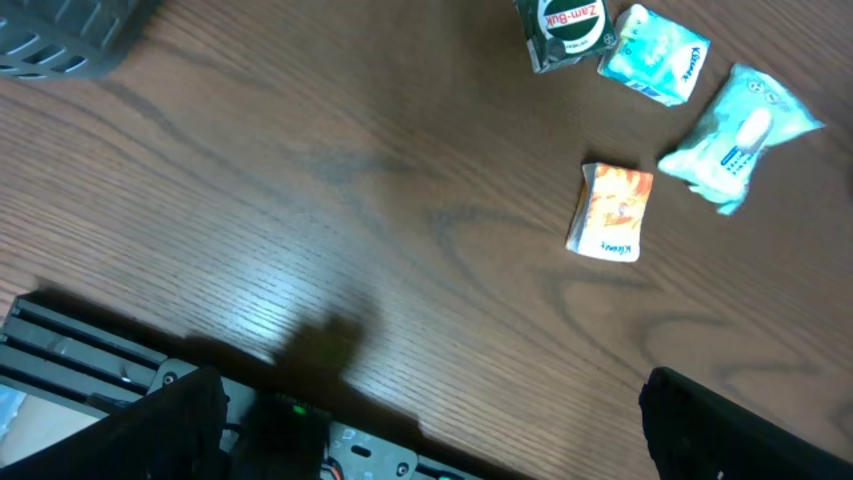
move needed by the fingertips to reach the crinkled packet seen at x=756, y=118, gripper frame
A rough figure will do. 281mm to the right / 5mm up / 307mm forward.
